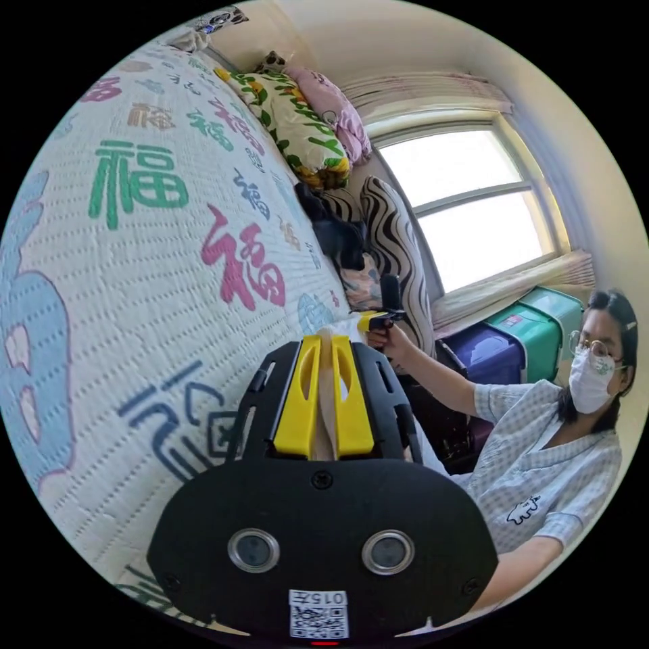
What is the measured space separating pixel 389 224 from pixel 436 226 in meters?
1.016

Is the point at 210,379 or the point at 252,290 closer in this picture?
the point at 210,379

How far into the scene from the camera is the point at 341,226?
0.699m

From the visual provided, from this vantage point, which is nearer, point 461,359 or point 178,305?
point 178,305

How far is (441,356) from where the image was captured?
40.50 inches

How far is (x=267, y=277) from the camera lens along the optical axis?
242 mm

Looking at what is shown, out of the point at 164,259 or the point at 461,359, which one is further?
the point at 461,359

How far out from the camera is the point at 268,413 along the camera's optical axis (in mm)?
71

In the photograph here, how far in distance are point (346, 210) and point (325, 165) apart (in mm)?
328

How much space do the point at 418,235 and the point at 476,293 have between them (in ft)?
2.345

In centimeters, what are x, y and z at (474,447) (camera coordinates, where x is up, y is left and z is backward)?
(-74.4, -93.6, -85.0)

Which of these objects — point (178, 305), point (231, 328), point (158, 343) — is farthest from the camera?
point (231, 328)

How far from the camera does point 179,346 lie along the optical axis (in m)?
0.109

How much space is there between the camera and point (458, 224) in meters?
1.431

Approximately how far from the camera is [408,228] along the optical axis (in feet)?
3.213

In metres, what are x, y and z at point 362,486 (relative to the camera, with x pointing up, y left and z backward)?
(-0.045, -0.010, -0.043)

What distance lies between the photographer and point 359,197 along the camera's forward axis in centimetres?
111.5

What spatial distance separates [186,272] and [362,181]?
155.9 centimetres

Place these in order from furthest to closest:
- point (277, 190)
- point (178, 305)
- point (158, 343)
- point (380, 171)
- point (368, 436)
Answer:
point (380, 171) → point (277, 190) → point (178, 305) → point (158, 343) → point (368, 436)

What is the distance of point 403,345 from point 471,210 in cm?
201.0

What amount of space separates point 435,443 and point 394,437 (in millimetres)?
1327

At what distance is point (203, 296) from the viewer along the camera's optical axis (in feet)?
0.461

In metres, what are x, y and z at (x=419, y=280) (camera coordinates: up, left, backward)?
(0.269, -0.485, -0.913)
